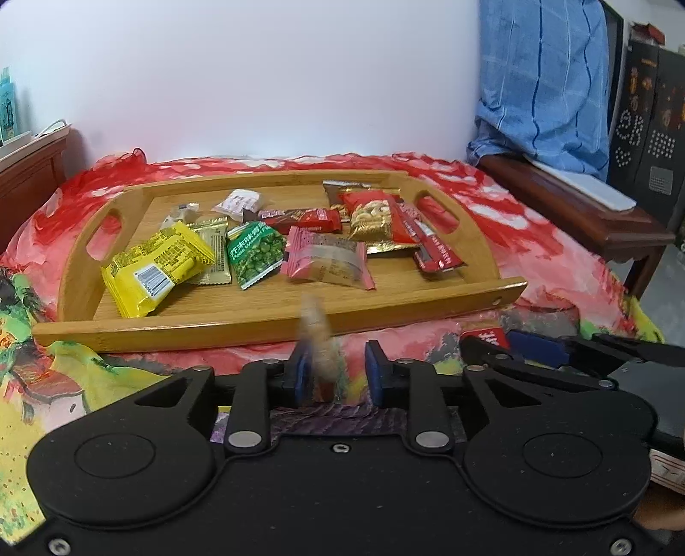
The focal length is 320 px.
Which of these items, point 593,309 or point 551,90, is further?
point 551,90

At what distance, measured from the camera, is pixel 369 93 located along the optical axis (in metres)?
0.604

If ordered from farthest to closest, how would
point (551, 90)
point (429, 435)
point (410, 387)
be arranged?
point (551, 90)
point (410, 387)
point (429, 435)

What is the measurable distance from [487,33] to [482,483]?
78.4cm

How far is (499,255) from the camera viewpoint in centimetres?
29.8

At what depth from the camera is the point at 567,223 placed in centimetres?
42.8

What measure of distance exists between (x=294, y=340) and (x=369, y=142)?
582 millimetres

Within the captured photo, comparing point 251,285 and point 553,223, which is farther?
point 553,223

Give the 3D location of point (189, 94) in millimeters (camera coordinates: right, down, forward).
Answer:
(-307, -356, 527)

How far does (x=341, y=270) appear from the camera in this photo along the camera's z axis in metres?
0.226

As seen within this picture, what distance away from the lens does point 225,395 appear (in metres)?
0.090

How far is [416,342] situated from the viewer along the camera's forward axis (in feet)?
0.679

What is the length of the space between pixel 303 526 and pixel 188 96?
27.53 inches

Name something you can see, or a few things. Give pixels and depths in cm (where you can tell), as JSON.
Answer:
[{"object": "dark wooden bench", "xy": [570, 205], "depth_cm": 43.4}, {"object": "blurred biscuit packet", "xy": [319, 343]}, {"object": "wooden tray", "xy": [256, 329], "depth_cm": 18.1}]

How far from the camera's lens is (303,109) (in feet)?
1.970

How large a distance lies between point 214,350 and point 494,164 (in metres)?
0.654

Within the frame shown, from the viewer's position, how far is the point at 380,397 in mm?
94

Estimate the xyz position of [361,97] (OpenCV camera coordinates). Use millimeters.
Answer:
(44, -364, 606)
